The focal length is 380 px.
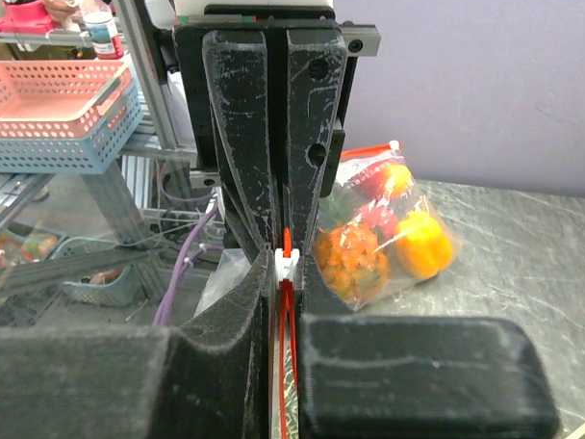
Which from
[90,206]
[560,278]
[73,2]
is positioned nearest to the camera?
[560,278]

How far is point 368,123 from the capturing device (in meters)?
0.656

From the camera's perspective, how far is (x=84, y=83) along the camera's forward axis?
0.757 m

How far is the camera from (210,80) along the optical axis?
0.129 m

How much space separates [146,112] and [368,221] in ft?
1.830

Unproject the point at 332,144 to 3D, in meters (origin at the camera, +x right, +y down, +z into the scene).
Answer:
(0.019, -0.036, 0.180)

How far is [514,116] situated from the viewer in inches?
23.47

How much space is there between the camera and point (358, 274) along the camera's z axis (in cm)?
45.1

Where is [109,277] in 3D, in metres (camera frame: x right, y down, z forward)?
(-0.632, 0.201, 1.323)

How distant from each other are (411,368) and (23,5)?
4.524 ft

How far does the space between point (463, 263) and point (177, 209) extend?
0.829 metres

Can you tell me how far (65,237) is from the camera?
1437 millimetres

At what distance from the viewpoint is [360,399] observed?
0.030 m

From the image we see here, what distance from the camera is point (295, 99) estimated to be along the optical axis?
0.136 metres

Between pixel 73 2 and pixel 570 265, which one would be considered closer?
pixel 570 265

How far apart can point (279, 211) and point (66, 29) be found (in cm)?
124.5

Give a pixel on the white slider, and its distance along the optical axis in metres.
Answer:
(289,264), 0.128 metres

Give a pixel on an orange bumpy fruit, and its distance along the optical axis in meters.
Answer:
[351,256], 0.454 meters

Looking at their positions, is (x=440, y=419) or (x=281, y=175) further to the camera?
(x=281, y=175)
